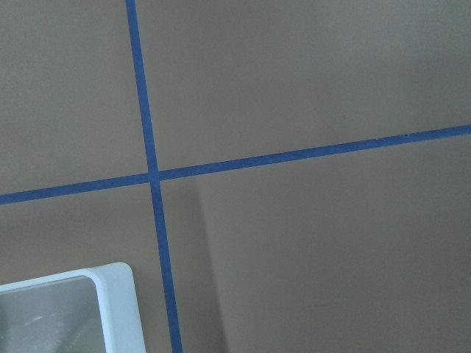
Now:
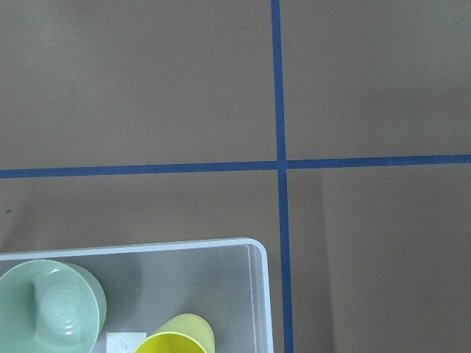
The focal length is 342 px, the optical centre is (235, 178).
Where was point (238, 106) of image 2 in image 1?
[99, 117]
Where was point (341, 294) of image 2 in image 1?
[232, 311]
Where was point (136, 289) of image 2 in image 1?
[3, 337]
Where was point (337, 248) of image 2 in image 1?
[223, 261]
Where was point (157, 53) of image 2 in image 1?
[4, 69]
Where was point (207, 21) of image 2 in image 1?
[57, 29]
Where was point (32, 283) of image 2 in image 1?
out of view
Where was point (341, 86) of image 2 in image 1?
[209, 84]
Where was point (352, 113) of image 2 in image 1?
[224, 112]
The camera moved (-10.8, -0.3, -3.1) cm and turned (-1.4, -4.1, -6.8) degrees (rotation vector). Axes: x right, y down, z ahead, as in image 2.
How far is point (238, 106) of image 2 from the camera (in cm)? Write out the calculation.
Same point in image 1: (99, 117)
Lens distortion: small
Without the rotation = (99, 117) rotated by (1.4, 4.1, 6.8) degrees = (134, 96)
Parallax in x = 134 - 238 = -104 px
Pixels from centre = 134 - 235 = -101 px
Depth = (focal length · move right - pixels from centre · move ahead) / parallax = (342 · (-10.8) - (-101) · (-3.1)) / (-104) = (-3693.6 - 313.1) / (-104) = -4006.7 / (-104) = 38.5 cm
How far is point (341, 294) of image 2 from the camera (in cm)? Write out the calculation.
Same point in image 1: (232, 311)
Lens distortion: small
Without the rotation = (232, 311) rotated by (1.4, 4.1, 6.8) degrees = (241, 302)
Parallax in x = 241 - 341 = -100 px
Pixels from centre = 241 - 235 = 6 px
Depth = (focal length · move right - pixels from centre · move ahead) / parallax = (342 · (-10.8) - 6 · (-3.1)) / (-100) = (-3693.6 - (-18.6)) / (-100) = -3675 / (-100) = 36.8 cm
